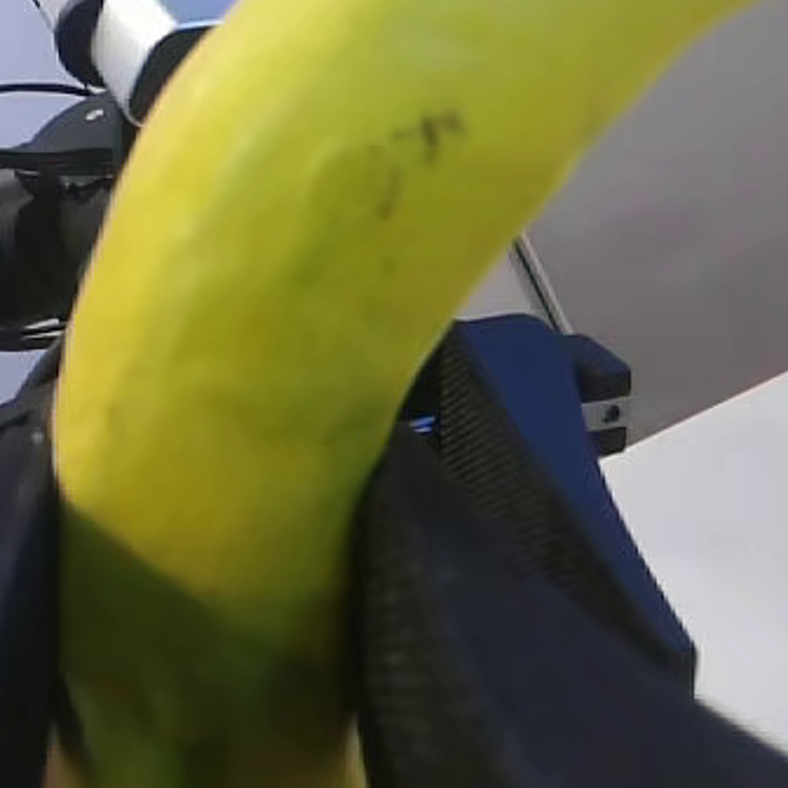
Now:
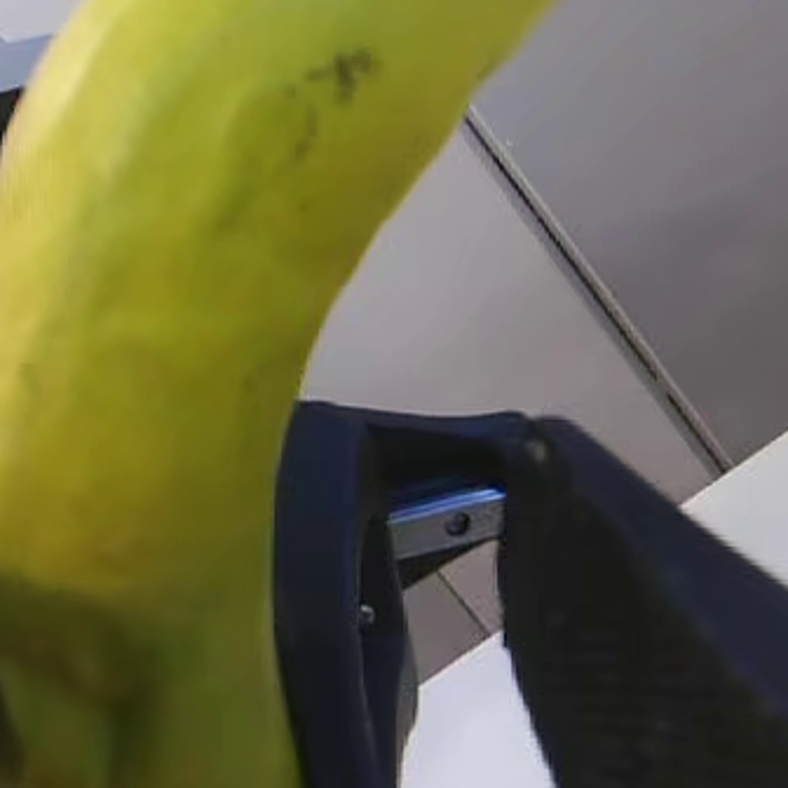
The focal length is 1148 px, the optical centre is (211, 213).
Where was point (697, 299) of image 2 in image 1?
[623, 287]
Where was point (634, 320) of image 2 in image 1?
[560, 298]
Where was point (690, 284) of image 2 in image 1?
[619, 273]
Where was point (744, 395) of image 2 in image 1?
[649, 385]
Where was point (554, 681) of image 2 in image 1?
on the gripper
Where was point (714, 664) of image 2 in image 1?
on the gripper
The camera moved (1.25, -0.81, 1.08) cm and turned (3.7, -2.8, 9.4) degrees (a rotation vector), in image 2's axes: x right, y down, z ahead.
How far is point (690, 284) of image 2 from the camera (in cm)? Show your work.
Same point in image 1: (619, 273)
Lens distortion: small
Corrected for the turn = (619, 273) rotated by (-3.7, 2.8, -9.4) degrees = (695, 275)
Shift in y = 275 - 284 = -9 px, too small to triangulate
Depth: about 130.8 cm
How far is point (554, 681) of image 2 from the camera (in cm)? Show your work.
Same point in image 1: it moves with the camera, so can't triangulate
Depth: about 10.4 cm
